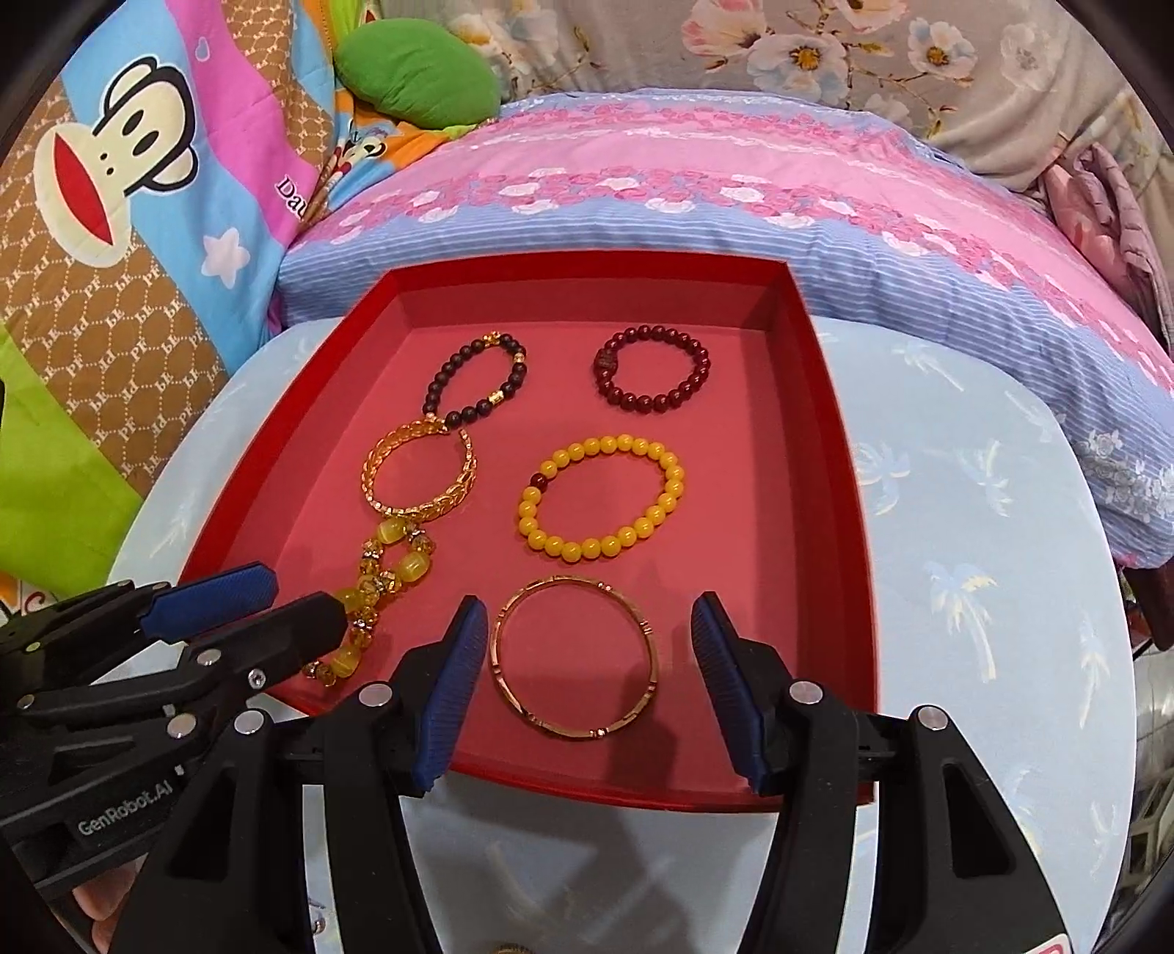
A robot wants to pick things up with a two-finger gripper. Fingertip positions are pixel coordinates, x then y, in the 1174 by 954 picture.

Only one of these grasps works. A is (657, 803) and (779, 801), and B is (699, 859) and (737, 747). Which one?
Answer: B

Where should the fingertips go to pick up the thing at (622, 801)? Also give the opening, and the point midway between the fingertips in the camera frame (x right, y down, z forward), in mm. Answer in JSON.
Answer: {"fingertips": [[616, 836], [631, 751]], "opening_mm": 26, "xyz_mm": [10, 82, 105]}

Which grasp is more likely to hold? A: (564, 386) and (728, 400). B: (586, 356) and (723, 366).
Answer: B

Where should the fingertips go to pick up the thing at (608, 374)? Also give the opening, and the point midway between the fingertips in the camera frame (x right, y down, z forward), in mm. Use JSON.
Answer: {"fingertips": [[576, 369], [730, 370]], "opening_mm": 80, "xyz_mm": [33, -64, 225]}

